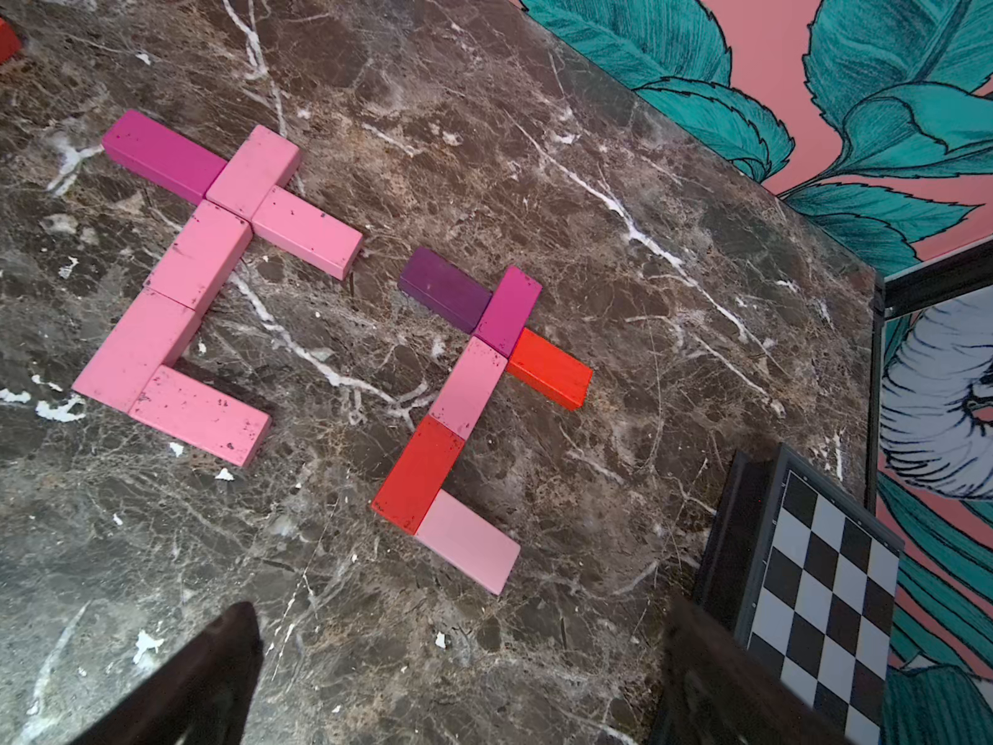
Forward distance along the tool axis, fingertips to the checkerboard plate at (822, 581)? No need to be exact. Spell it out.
Fourteen centimetres
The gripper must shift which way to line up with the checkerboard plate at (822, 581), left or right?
Right
